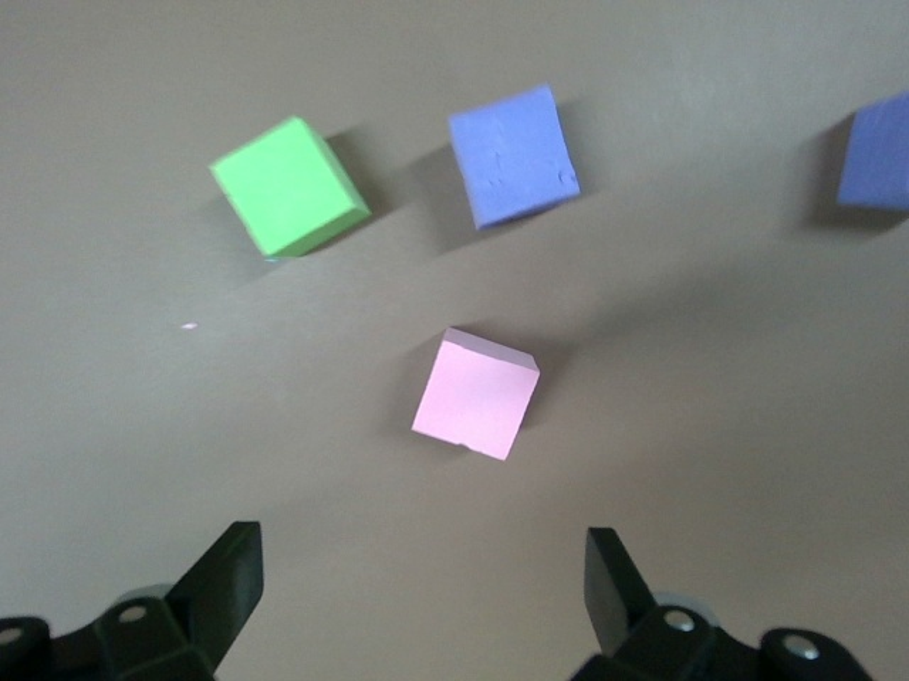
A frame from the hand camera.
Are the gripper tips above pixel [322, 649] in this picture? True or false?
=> true
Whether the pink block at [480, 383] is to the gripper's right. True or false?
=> true
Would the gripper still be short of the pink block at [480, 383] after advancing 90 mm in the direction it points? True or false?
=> true
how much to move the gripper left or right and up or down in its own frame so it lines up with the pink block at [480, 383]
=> right 23 mm, up 25 mm
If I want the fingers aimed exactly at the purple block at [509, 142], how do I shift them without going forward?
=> right 38 mm, up 164 mm
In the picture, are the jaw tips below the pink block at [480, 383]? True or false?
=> true
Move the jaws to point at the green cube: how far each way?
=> left 88 mm, up 141 mm
